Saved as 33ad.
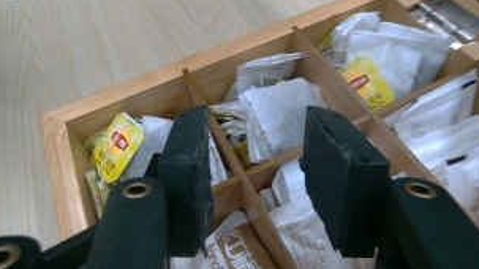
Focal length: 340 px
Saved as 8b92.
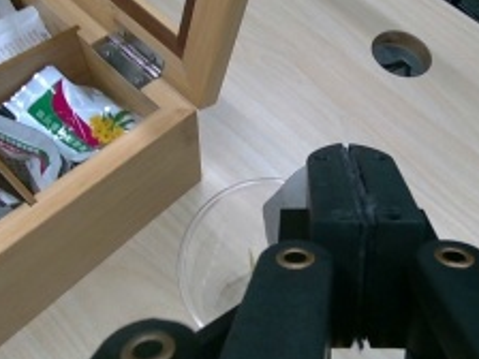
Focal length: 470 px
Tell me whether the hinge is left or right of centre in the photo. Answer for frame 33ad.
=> right
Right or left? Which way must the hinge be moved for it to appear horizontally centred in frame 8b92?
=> right
